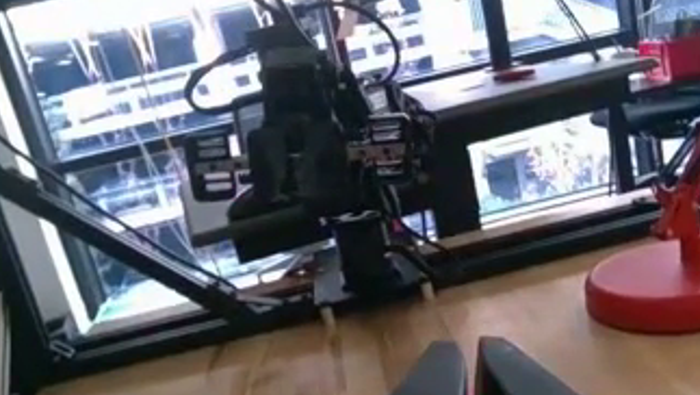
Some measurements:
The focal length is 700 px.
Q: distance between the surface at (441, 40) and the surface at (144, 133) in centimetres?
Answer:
~141 cm
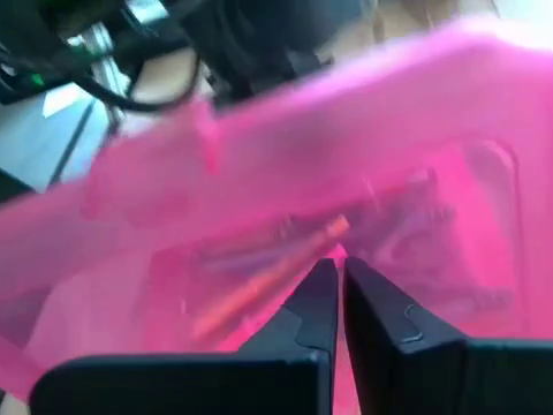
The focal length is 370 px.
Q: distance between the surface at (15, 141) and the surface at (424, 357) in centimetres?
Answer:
~273 cm
